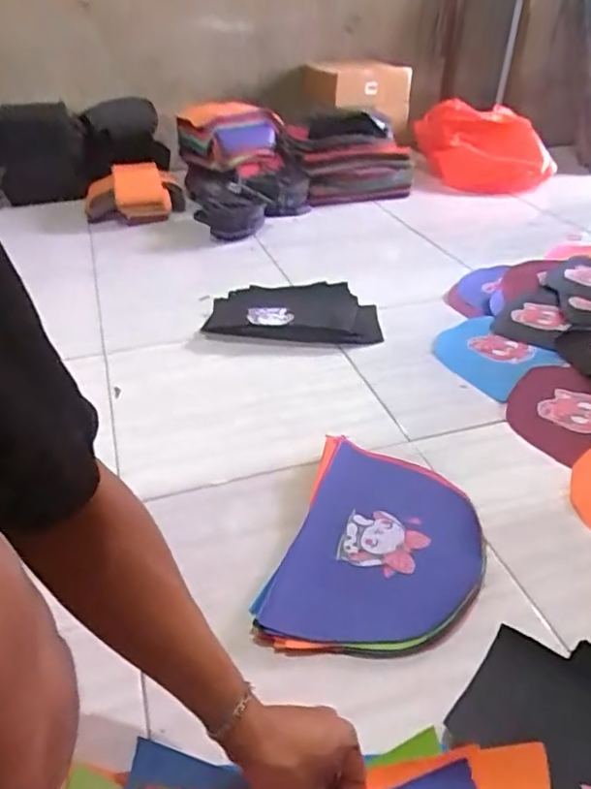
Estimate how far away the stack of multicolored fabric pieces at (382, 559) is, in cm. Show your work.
Opposite edges: (420, 465), (338, 653)
Physical size ≈ 22.5 cm
Size in pixels = √((420 - 338)² + (653 - 465)²) = 205 px
Focal length ≈ 620 px
Depth = focal length × physical size / size in pixels = 620 × 22.5 / 205 = 68.0 cm
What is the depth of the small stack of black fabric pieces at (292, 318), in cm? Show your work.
Opposite edges: (201, 327), (382, 333)
Physical size ≈ 32.9 cm
Size in pixels = √((382 - 201)² + (333 - 327)²) = 181 px
Depth = focal length × physical size / size in pixels = 620 × 32.9 / 181 = 112.7 cm
